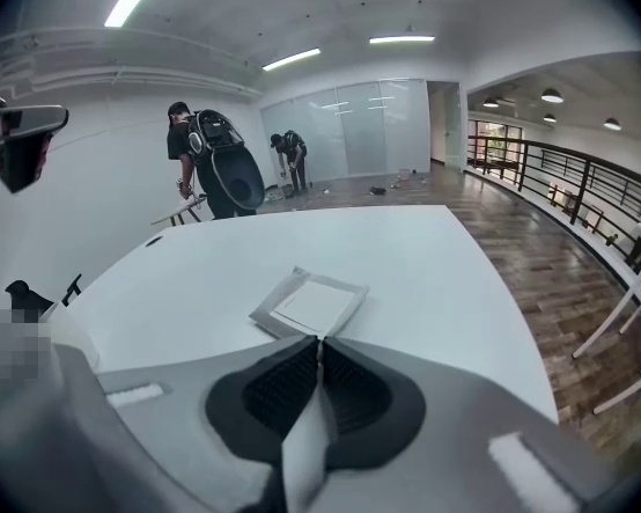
In this image, the depth of the spot at (480, 221) is roughly 59 in.
In camera coordinates, the spot at (204, 248) has a depth of 11 in.
A straight line from the spot at (353, 280) to the spot at (480, 221) would be 87 in long.
